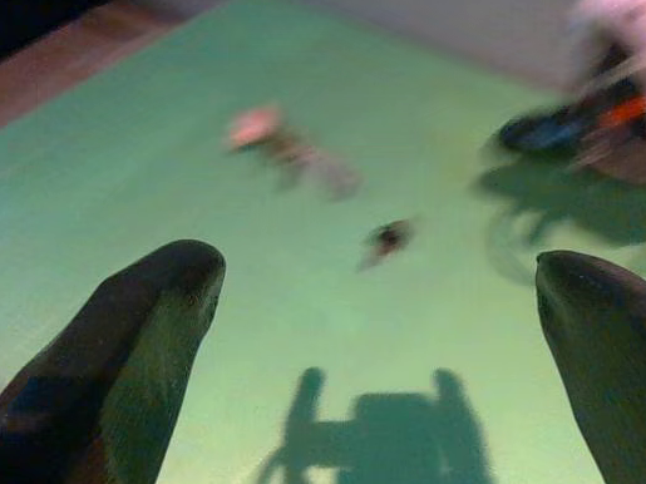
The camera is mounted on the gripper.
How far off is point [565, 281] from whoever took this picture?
Somewhere near 9.0 cm.
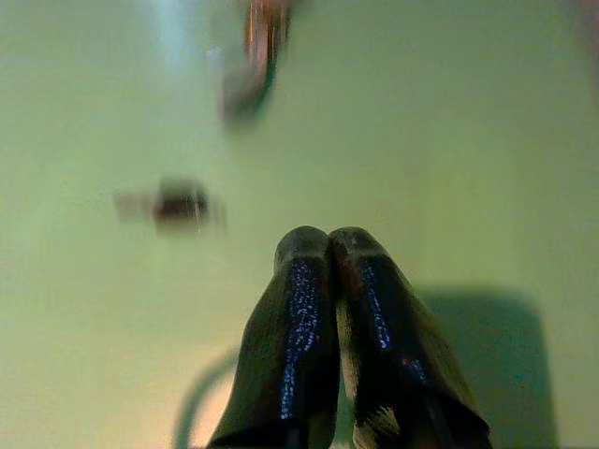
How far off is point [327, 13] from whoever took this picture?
Somewhere near 21.5 cm.
